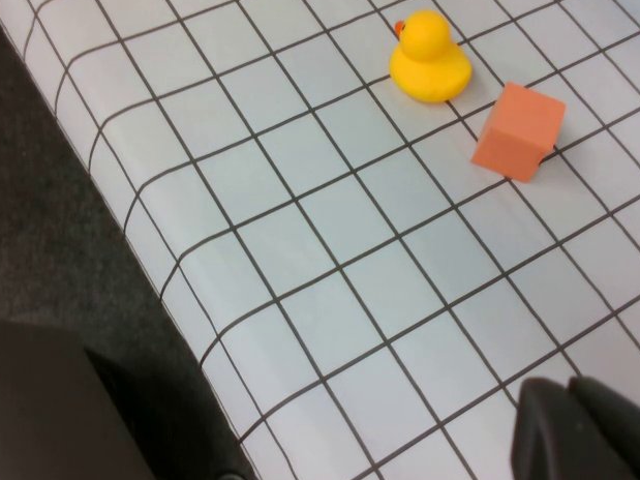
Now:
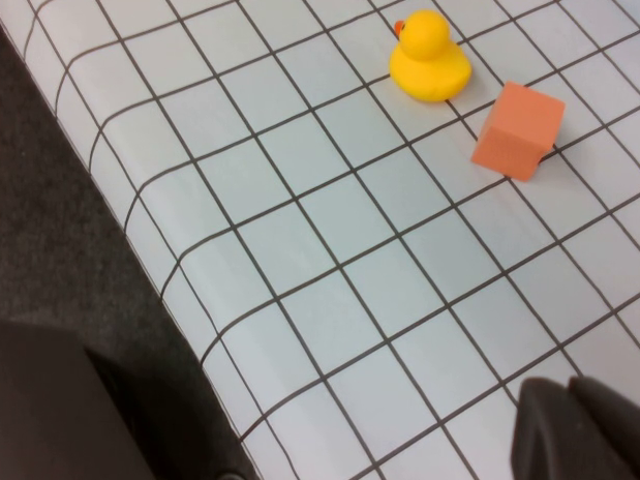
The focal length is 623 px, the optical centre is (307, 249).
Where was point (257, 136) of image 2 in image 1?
[257, 136]
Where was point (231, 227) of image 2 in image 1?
[230, 227]
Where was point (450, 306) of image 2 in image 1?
[450, 308]
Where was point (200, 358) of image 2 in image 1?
[199, 359]
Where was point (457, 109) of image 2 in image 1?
[457, 109]
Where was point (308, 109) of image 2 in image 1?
[308, 109]
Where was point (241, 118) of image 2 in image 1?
[241, 119]
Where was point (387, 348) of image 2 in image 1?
[386, 349]
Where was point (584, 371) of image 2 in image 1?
[584, 372]
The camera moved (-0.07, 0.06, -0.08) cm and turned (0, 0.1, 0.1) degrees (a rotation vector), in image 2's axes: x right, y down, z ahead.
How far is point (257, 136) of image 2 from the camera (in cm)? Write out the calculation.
Match in image 1: (257, 136)
Lens distortion: small
Corrected for the turn = (257, 136) rotated by (0, -0.1, -0.1) degrees = (256, 136)
Shift in x = 256 - 257 = -1 px, too small to triangulate
Estimated depth ≈ 37.9 cm
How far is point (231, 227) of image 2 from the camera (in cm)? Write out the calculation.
Match in image 1: (230, 227)
Lens distortion: small
Corrected for the turn = (230, 227) rotated by (0, -0.1, -0.1) degrees = (229, 227)
Shift in x = 229 - 231 = -2 px, too small to triangulate
Estimated depth ≈ 35.6 cm
